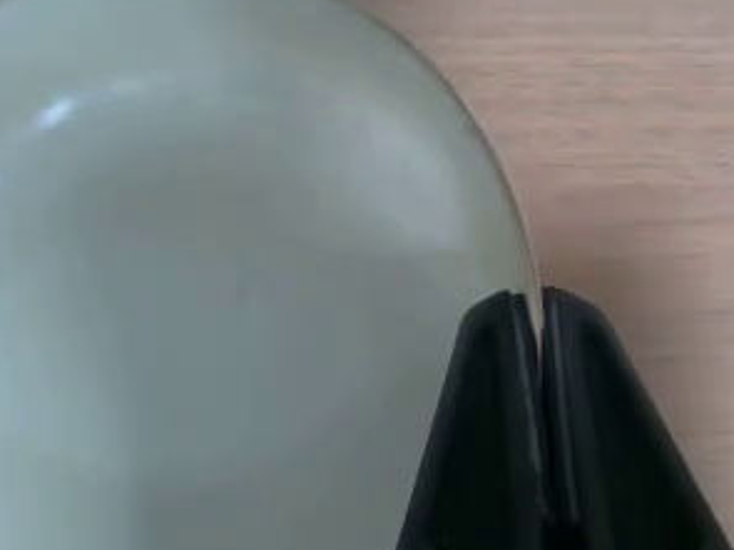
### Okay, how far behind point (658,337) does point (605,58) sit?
Approximately 1.2 inches

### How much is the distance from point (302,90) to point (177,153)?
Approximately 1.2 inches

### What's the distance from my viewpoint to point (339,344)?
Approximately 6.3 inches

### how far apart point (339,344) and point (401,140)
Approximately 1.6 inches

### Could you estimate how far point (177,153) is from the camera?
Approximately 6.9 inches

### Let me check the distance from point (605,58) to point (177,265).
Approximately 4.3 inches

